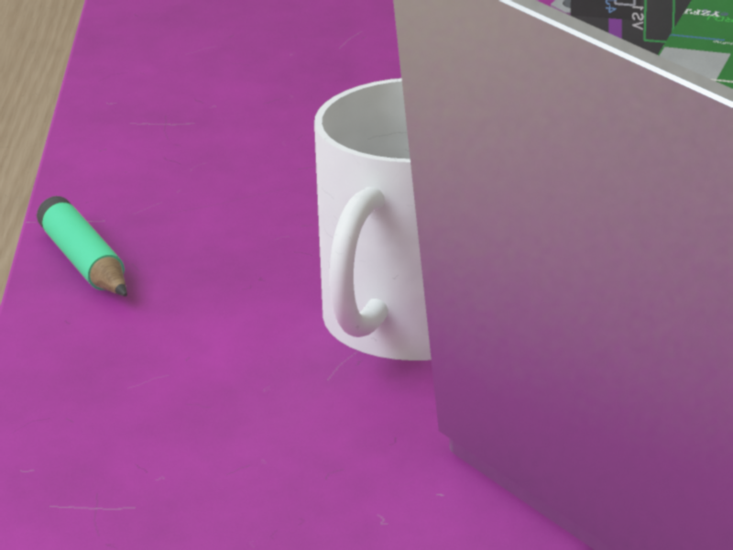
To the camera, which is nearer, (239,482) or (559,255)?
(559,255)

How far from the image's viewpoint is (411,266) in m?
1.05

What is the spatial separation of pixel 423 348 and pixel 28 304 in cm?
18.4

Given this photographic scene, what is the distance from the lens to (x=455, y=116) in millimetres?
899

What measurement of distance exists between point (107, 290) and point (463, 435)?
0.21 m

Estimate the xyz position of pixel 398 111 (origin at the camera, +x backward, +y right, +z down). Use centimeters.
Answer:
(-110.3, 1.4, -7.2)

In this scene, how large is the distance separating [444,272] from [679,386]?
13.2cm

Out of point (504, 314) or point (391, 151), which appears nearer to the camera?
point (504, 314)

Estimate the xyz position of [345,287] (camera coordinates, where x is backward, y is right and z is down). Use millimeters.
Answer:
(-1018, -8, 5)

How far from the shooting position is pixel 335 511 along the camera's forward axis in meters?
0.97

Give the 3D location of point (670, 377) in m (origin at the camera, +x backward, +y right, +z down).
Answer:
(-0.849, 0.102, 0.034)

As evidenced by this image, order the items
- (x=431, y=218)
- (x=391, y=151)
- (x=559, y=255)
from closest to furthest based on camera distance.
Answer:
1. (x=559, y=255)
2. (x=431, y=218)
3. (x=391, y=151)

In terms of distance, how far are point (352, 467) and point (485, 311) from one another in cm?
10.0

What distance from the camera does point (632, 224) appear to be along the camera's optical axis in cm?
83.3

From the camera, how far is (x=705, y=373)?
83.1 centimetres

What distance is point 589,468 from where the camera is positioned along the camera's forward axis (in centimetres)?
91.5

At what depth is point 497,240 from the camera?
0.91 metres

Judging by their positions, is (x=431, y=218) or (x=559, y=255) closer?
(x=559, y=255)

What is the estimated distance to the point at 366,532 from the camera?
0.95m

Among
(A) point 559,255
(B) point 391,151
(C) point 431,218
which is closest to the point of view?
(A) point 559,255

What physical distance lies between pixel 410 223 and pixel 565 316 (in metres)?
0.16

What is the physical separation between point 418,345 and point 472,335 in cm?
11.7

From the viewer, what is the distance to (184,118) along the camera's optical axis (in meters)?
1.29
